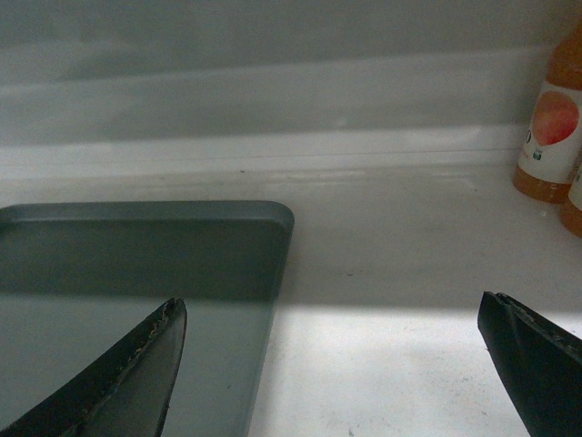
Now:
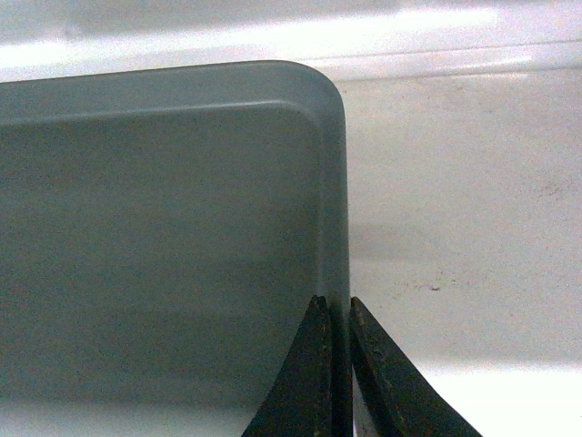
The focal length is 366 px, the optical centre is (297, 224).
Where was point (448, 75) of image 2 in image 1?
[382, 168]
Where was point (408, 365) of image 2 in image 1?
on the gripper
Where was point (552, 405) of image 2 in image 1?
[400, 325]
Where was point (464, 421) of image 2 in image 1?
on the gripper
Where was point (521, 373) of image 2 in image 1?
[388, 312]
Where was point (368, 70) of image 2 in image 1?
[332, 164]
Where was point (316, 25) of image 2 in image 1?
[298, 138]
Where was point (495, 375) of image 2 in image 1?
[373, 313]
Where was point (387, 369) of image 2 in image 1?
on the gripper
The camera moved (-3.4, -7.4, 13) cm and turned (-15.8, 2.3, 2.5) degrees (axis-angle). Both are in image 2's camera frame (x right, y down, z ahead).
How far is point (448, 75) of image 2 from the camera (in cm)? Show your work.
Match in image 1: (382, 168)
Lens distortion: small
Corrected for the turn = (382, 168) rotated by (15.8, -2.3, -2.5) degrees = (368, 54)
Parallax in x = 368 − 448 = -80 px
Pixels from centre = 368 − 297 = 71 px
Depth = (focal length × move right − pixels from centre × move ahead) ÷ parallax = (366 × (-3.4) − 71 × 13) ÷ (-80) = (-1244.4 − 923) ÷ (-80) = -2167.4 ÷ (-80) = 27.1 cm
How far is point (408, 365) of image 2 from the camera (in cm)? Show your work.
Match in image 1: it moves with the camera, so can't triangulate
Estimated depth ≈ 7.4 cm
